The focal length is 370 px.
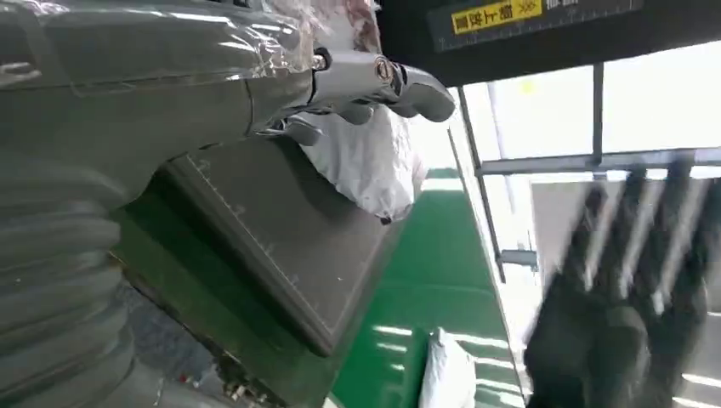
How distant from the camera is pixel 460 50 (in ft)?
1.358

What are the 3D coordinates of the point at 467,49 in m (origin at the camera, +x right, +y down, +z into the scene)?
(0.114, -0.177, 0.410)

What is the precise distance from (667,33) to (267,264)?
415mm

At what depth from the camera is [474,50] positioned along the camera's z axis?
40.8 centimetres

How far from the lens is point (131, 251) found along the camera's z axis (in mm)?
256

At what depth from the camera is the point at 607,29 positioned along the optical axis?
342 mm

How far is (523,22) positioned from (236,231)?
0.345m

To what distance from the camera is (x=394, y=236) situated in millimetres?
551

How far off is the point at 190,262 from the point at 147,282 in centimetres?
3.4

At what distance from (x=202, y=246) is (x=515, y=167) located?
2924mm

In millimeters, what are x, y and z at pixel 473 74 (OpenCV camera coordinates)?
(126, -154, 426)

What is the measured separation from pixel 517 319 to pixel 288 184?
142.07 inches

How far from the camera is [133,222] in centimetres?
25.6

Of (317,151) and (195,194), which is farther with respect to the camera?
(317,151)

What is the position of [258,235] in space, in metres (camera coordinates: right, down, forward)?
(-0.091, 0.025, 0.311)

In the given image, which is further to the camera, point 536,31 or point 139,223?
point 536,31

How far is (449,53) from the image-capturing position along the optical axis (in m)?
0.421

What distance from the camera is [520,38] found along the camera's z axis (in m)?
0.379

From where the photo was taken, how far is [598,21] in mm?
341

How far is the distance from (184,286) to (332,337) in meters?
0.171

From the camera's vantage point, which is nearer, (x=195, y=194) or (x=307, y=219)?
(x=195, y=194)
